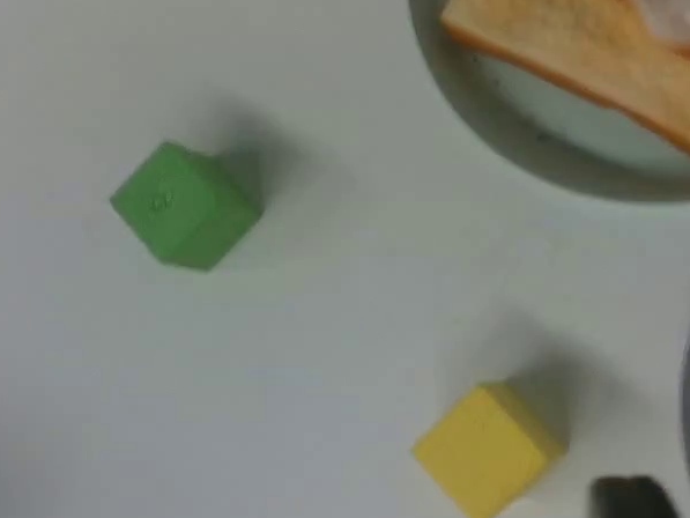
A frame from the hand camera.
From the viewpoint of this photo, the spot at (323, 67) is 16.4 in away.
From the viewpoint of this photo, the spot at (275, 44) is 16.7 in away.
From the viewpoint of this photo, the spot at (555, 49) is 14.2 in away.
